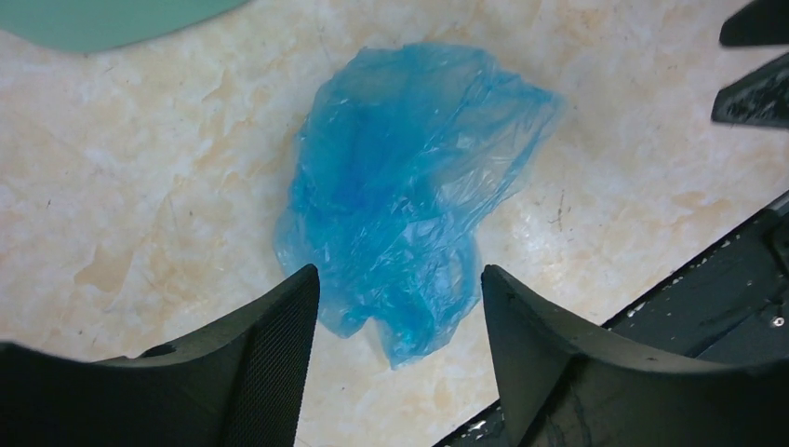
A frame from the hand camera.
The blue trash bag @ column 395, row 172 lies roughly 8 cm from the fingertips.
